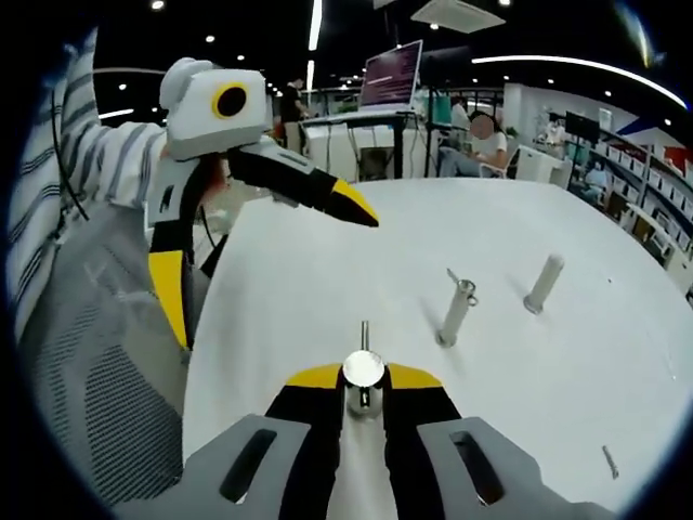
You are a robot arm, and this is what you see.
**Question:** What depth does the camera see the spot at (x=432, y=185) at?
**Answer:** Roughly 50.4 centimetres.

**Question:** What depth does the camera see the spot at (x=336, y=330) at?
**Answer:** Roughly 19.2 centimetres.

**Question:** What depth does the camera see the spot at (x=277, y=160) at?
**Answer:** Roughly 16.1 centimetres.

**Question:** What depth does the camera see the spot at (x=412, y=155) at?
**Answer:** Roughly 184.6 centimetres.

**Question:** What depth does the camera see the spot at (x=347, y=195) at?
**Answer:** Roughly 17.2 centimetres.

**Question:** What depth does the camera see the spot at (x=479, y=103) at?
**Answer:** Roughly 385.1 centimetres.

